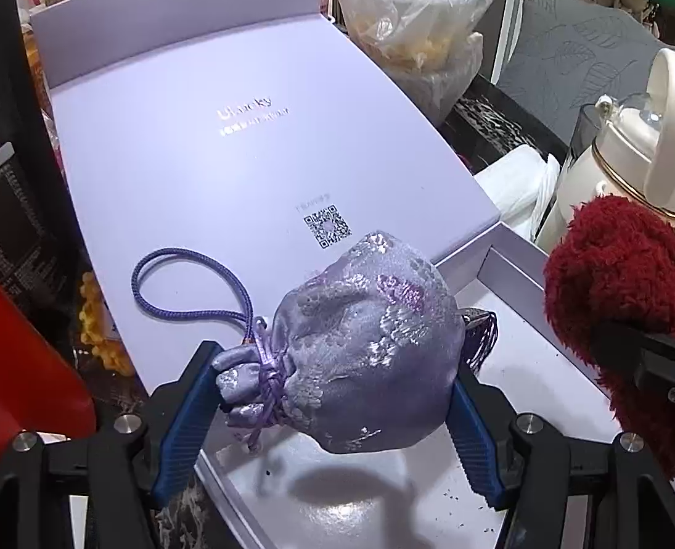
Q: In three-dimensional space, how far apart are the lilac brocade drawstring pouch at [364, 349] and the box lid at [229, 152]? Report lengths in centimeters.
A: 14.2 centimeters
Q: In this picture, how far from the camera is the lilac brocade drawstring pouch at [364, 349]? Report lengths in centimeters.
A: 9.1 centimeters
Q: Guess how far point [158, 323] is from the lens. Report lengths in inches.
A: 5.9 inches
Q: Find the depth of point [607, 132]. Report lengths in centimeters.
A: 16.1 centimeters
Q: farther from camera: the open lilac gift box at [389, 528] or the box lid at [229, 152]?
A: The box lid
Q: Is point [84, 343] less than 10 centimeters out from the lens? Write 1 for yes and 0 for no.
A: 0
